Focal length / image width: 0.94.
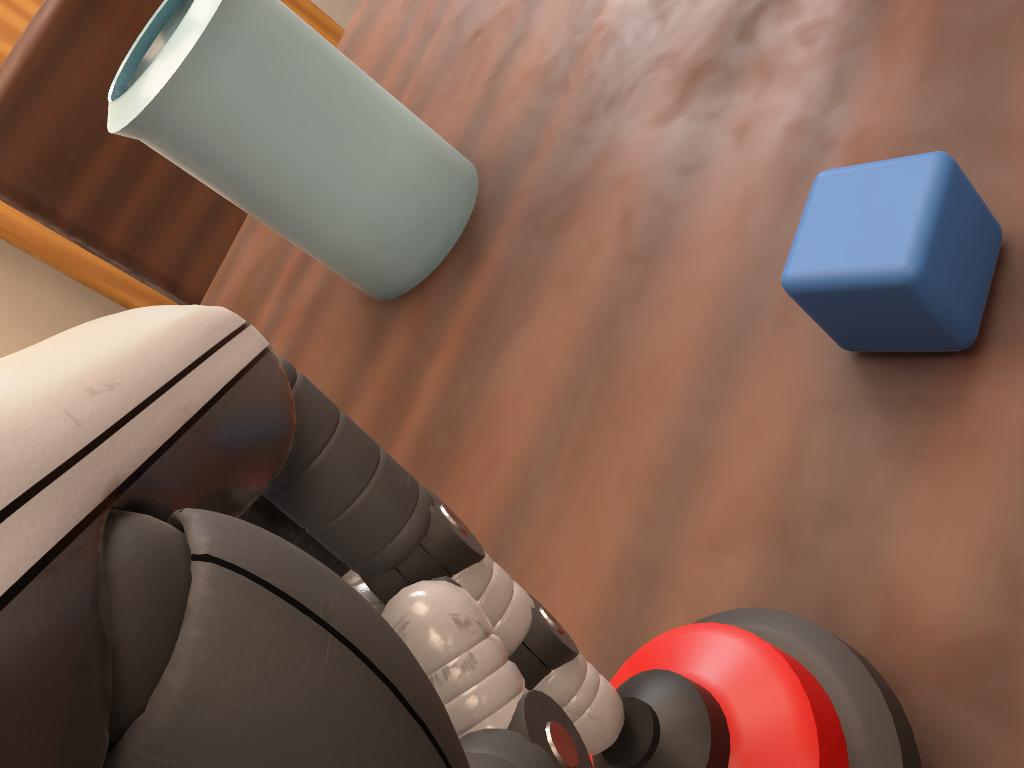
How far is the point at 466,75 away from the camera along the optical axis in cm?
48.2

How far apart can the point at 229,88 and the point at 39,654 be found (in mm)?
313

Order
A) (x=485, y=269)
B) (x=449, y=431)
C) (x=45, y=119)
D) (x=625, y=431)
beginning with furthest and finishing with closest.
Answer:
(x=45, y=119), (x=485, y=269), (x=449, y=431), (x=625, y=431)

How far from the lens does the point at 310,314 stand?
47.6cm

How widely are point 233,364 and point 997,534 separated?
0.155 meters

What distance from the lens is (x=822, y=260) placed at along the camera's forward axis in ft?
0.701

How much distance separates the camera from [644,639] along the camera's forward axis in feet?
0.791

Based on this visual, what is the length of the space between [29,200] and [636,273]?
0.807m

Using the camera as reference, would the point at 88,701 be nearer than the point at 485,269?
Yes

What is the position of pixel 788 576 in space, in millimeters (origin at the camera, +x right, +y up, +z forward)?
(64, -44, 221)

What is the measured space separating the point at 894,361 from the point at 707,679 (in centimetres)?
9.6

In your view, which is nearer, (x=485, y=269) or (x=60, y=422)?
(x=60, y=422)

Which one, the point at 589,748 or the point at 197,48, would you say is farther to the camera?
the point at 197,48

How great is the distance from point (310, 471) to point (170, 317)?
32 mm

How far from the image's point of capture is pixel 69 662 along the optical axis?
0.068m

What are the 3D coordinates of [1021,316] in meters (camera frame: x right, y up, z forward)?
(0.112, 0.015, 0.212)

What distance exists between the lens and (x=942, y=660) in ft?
0.620

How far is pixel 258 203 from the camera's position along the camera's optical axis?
0.380m

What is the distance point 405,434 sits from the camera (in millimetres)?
363

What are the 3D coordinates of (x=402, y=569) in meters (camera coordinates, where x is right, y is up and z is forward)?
(-0.017, -0.029, 0.150)

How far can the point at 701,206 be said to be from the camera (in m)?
0.306

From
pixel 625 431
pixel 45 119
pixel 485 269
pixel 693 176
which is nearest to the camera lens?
pixel 625 431

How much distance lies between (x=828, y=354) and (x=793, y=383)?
0.037ft
